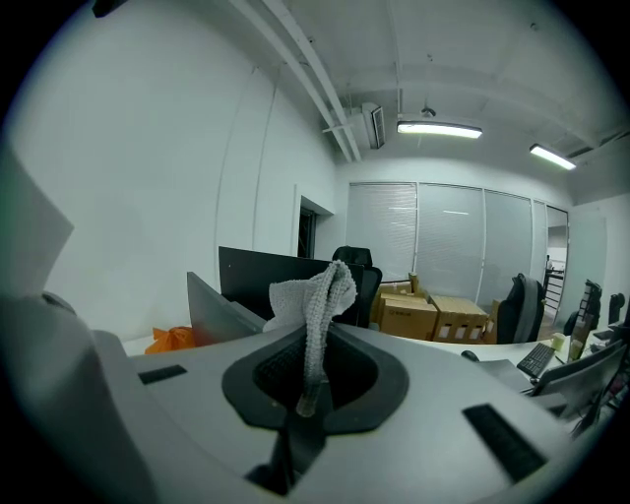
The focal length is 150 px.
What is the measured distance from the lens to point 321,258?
9.102 ft

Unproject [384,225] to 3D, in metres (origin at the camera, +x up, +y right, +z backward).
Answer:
(0.410, 1.089, -2.341)

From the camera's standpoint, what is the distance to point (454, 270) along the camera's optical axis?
1873mm

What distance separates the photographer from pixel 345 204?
256.9 cm

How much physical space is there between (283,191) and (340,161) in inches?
70.89

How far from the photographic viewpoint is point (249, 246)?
3.527 ft

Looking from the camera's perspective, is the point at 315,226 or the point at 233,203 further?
the point at 315,226

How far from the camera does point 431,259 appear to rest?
6.674 feet

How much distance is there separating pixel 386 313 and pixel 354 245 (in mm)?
1244

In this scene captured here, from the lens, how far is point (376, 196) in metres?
2.367

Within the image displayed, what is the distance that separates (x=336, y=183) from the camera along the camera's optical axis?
261.3 cm

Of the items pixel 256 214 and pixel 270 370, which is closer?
pixel 270 370

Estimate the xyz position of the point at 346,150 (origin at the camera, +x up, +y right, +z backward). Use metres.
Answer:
(1.641, 0.457, -2.139)

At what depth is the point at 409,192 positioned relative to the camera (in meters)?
2.141

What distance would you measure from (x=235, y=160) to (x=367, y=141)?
2.267 meters

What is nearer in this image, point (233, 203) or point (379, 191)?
point (233, 203)

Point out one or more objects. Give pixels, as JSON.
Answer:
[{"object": "cloth", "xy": [315, 289]}]

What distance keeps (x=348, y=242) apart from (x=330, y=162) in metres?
1.431
